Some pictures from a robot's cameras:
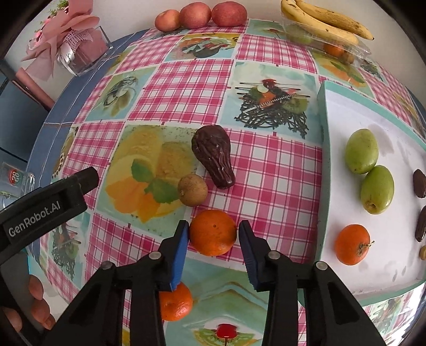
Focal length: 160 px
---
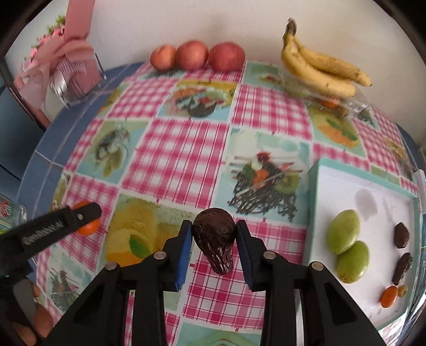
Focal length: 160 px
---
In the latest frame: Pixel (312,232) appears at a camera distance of 13.0 centimeters.
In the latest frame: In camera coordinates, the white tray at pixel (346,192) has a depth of 16.4 centimeters.
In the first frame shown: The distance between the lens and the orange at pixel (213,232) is 10.6 centimeters.
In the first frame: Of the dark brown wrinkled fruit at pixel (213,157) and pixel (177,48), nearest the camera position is the dark brown wrinkled fruit at pixel (213,157).
